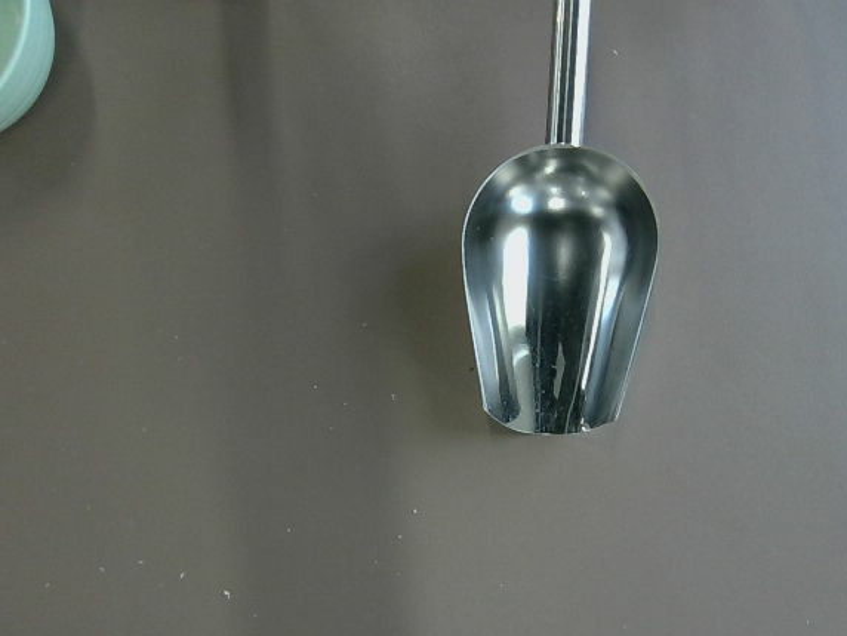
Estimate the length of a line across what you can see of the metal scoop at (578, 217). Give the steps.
Actual size ≈ 9.2 cm
Edges: (465, 217), (655, 217)
Size in the image = 655 − 465 = 190 px
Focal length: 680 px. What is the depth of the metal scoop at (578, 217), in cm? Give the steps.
Distance = focal length × actual size ÷ size in the image = 680 × 9.2 ÷ 190 = 32.9 cm
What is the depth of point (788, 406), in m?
0.367
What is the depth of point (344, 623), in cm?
37.2
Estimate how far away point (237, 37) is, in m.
0.384
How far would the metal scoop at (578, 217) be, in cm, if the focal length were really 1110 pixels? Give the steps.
Distance = focal length × actual size ÷ size in the image = 1110 × 9.2 ÷ 190 = 53.7 cm
